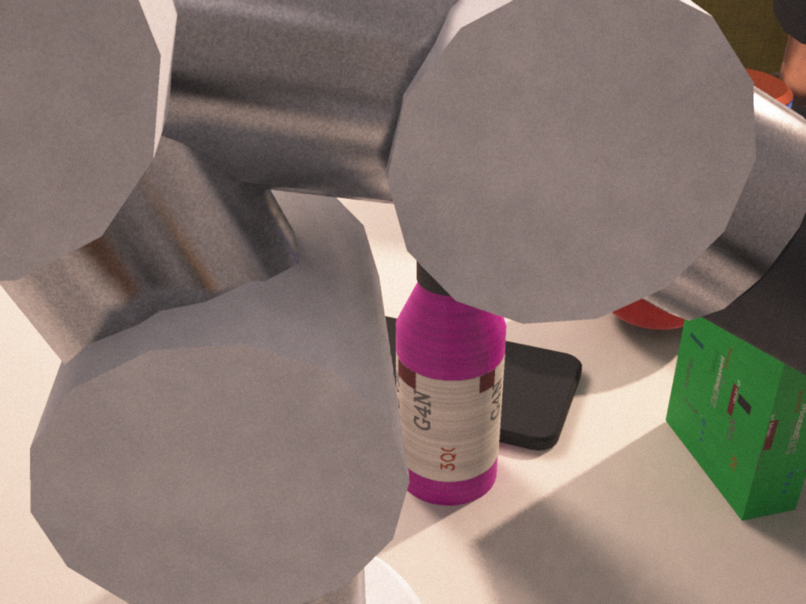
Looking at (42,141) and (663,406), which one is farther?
(663,406)

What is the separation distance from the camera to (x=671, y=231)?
22.4cm

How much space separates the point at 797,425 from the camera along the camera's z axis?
1.263 feet

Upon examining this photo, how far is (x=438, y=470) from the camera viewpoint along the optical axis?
40.9cm

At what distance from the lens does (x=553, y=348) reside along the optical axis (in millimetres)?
524

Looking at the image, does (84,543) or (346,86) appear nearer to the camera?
(346,86)

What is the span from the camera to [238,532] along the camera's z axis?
0.719 ft

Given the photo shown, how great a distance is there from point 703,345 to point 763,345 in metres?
0.158

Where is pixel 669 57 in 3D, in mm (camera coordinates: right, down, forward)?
(58, -53, 200)

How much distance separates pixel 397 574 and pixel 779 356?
0.529 feet

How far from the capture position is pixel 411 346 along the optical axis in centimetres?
38.1

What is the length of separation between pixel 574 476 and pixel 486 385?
81 mm

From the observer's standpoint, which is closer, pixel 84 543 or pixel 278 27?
pixel 278 27

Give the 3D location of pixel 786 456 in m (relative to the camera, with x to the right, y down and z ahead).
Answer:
(0.165, 0.066, 0.394)

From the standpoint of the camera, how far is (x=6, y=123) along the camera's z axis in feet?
0.526

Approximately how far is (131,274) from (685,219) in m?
0.130

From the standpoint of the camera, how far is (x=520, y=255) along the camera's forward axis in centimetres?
22.4
